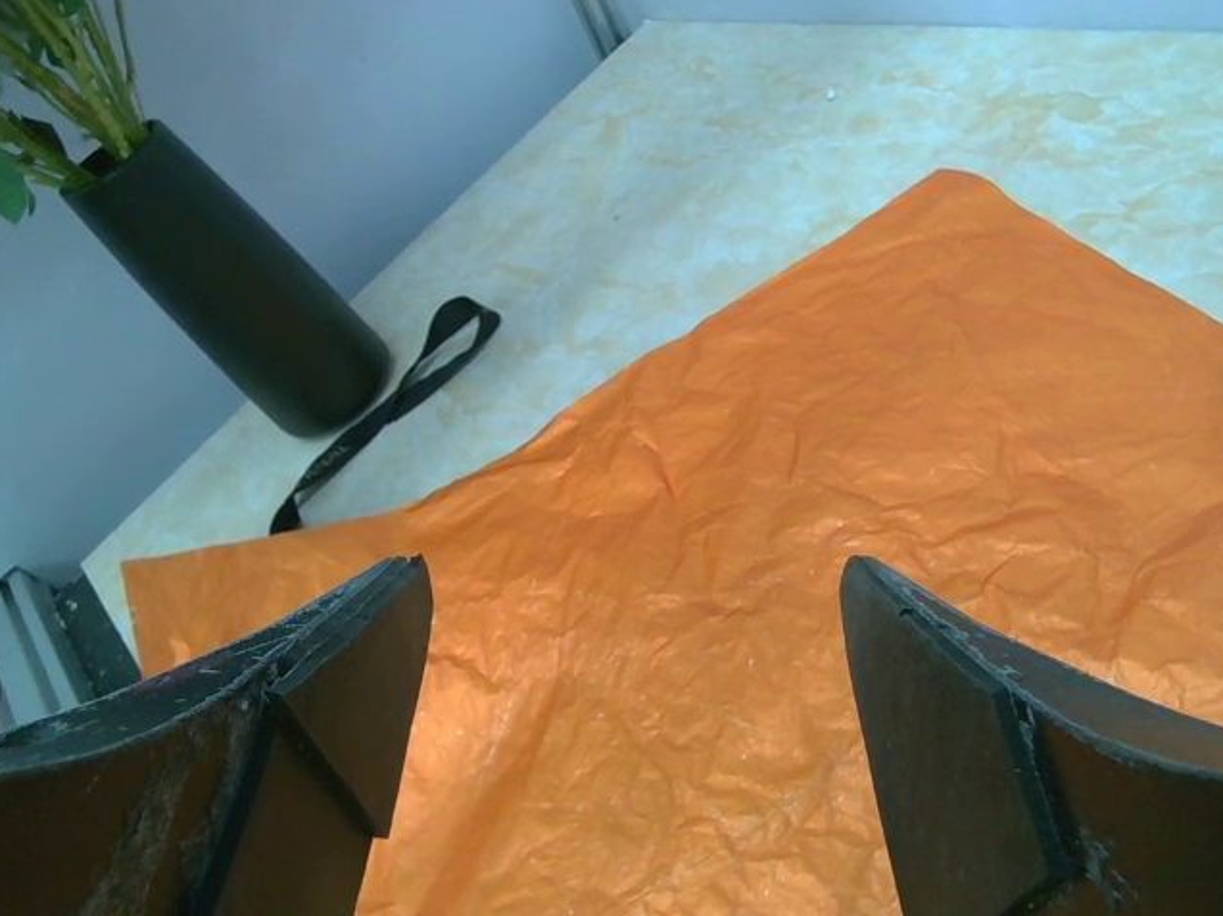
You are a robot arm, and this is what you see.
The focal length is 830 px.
(1) I want the one farther from the camera, the orange paper or the black vase.
Solution: The black vase is the more distant one.
